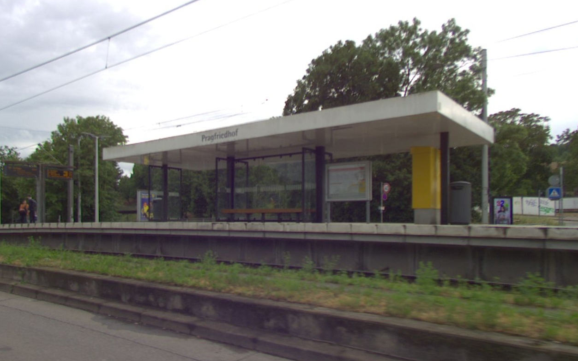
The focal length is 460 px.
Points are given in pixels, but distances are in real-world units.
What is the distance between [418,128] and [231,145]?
513 centimetres

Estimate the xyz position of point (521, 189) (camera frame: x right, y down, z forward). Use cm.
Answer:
(3785, 161, 8153)

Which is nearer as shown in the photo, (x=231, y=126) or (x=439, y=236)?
(x=439, y=236)

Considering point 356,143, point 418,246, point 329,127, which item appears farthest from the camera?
point 356,143

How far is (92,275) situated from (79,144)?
173 feet

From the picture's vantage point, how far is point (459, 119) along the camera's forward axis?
1115 cm

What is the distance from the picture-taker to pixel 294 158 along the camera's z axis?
17.0m

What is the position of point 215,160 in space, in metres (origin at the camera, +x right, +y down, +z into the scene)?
(-2.77, -0.73, 17.08)

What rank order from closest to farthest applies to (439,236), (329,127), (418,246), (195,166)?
(439,236)
(418,246)
(329,127)
(195,166)

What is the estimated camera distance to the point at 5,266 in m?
9.17

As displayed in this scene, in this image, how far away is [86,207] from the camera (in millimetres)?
52686

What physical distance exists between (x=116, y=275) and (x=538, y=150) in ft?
295

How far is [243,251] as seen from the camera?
12.9 metres

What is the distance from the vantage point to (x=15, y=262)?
9.40 metres

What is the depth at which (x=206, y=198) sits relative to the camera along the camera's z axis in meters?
70.2

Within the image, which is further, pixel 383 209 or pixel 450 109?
pixel 383 209

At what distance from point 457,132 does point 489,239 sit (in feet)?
13.8

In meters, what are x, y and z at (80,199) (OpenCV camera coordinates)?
(-25.69, 2.24, 54.15)

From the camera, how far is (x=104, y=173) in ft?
173

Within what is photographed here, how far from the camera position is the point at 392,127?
11.8 meters

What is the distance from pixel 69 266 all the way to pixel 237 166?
840cm

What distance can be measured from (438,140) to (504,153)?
22.0m

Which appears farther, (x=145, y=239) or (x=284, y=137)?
(x=145, y=239)
